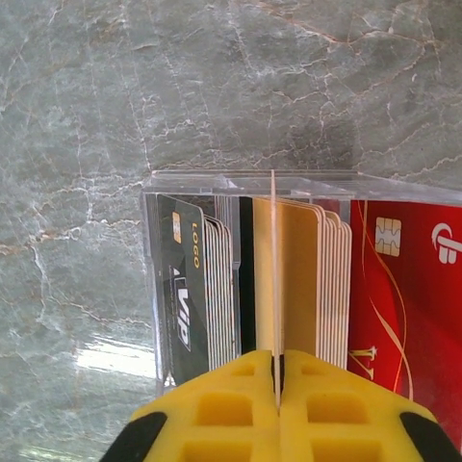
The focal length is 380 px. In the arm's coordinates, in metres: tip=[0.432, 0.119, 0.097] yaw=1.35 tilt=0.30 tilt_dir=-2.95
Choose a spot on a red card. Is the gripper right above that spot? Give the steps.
Red card: at (419, 259)
Where the gripper would land: (290, 334)
Error right in the image ≈ 0.036 m
Error up in the image ≈ 0.024 m
Image right, in the arm's axes = (cos(yaw), sin(yaw)) = (cos(1.35), sin(1.35)) = (0.219, 0.976)
Image up, in the arm's axes = (-sin(yaw), cos(yaw)) = (-0.976, 0.219)
Move = error right · image right + error up · image up = 0.036 · (0.219, 0.976) + 0.024 · (-0.976, 0.219) = (-0.016, 0.040) m
Target = tip + move = (0.432, 0.119) + (-0.016, 0.040) = (0.416, 0.159) m
Distance to move = √((-0.016)² + 0.040²) = 0.043 m
Lined up (within 0.02 m)? 0.043 ≥ 0.02, so no
